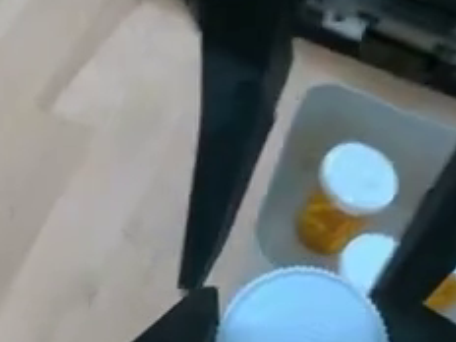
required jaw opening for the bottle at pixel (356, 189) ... 3.9 cm
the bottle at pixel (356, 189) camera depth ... 36.0 cm
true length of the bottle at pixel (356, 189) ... 7.0 cm
